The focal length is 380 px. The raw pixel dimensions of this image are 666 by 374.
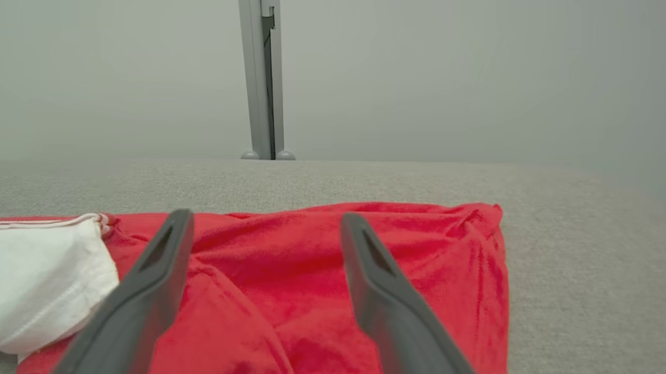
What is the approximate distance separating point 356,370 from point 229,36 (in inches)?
23.30

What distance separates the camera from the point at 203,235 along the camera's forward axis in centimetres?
22.3

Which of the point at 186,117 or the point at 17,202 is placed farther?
the point at 186,117

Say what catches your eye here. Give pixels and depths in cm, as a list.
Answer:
- red cloth (274,297): 22.4 cm

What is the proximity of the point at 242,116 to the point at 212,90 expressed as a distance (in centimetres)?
7.2

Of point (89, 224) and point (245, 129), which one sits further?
point (245, 129)

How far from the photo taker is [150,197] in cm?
33.8

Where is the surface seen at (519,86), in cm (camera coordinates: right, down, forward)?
(29.8, -16.2, 66.6)

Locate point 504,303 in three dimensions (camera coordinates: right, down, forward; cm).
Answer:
(9.7, 6.7, 22.8)

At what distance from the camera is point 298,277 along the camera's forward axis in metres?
0.234

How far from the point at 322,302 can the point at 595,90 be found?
2.132 ft

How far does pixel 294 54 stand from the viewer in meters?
0.643

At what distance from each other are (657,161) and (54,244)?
889 mm

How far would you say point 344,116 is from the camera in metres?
0.696

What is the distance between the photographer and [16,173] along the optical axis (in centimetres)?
38.6

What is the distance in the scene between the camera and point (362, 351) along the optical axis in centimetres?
19.6

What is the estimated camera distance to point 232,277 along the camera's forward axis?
0.221 meters
